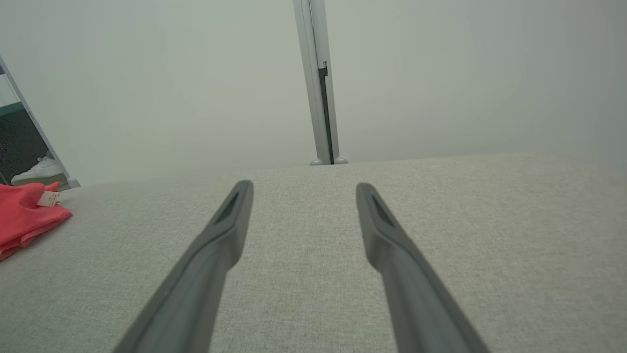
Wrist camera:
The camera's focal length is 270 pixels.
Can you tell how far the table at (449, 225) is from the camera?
About 269 mm.
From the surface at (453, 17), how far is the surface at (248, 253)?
About 593 mm.
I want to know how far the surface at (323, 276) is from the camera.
About 235 mm.
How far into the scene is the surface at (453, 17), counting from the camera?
About 528 mm.
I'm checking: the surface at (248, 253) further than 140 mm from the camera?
Yes.
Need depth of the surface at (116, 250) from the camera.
About 308 mm.
